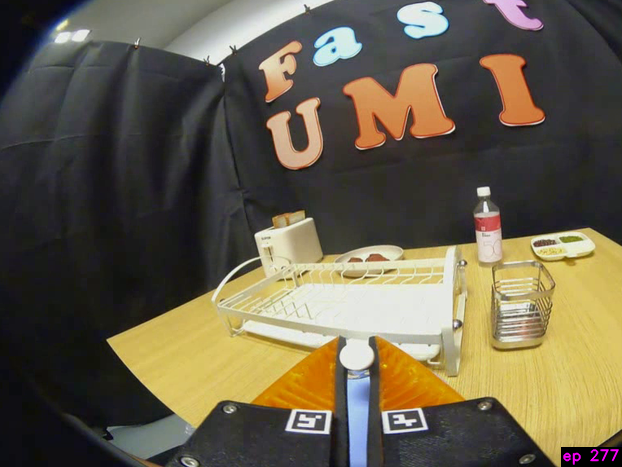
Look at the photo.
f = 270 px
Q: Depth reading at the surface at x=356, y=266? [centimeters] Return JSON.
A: {"estimate_cm": 53}
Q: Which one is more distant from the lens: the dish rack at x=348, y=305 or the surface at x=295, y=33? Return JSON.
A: {"estimate": "surface at x=295, y=33"}
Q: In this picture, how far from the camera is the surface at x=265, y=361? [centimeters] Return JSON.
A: {"estimate_cm": 36}
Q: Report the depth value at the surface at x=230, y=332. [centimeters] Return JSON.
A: {"estimate_cm": 46}
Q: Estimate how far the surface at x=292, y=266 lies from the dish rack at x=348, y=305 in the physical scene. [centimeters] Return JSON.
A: {"estimate_cm": 19}
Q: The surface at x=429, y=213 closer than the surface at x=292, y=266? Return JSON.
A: {"estimate": false}
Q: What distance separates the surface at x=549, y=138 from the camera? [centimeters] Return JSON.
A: {"estimate_cm": 48}
